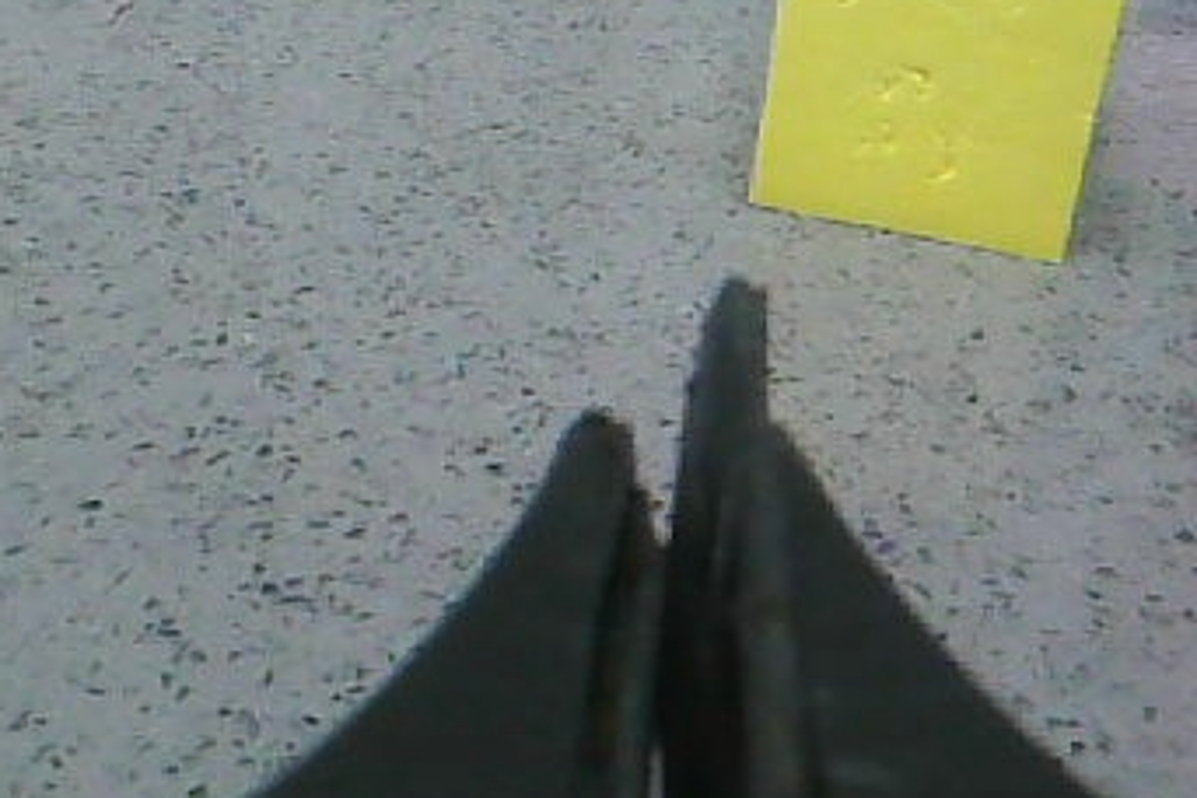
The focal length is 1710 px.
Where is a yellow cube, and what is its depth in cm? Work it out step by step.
Location: (946, 29)
Endpoints: (777, 14), (1110, 64)
Span in pixels = √((1110 − 777)² + (64 − 14)²) = 337 px
True span ≈ 5.9 cm
Depth = focal length × true span ÷ span in pixels = 1710 × 5.9 ÷ 337 = 29.9 cm
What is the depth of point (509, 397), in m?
0.264
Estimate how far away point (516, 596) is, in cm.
9.3
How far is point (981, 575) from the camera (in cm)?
23.8
